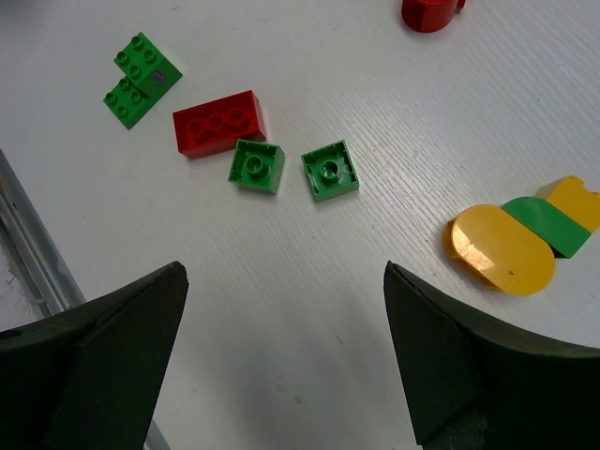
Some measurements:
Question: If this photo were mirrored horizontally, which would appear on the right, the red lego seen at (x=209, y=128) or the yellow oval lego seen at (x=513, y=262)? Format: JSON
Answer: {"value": "the red lego"}

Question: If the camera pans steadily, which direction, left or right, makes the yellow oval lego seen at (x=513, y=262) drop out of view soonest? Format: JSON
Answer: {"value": "left"}

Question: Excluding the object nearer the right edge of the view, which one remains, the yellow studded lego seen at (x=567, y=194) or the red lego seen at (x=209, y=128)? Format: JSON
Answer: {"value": "the red lego"}

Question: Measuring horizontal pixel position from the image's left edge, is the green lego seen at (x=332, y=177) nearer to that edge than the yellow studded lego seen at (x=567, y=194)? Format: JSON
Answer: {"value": "yes"}

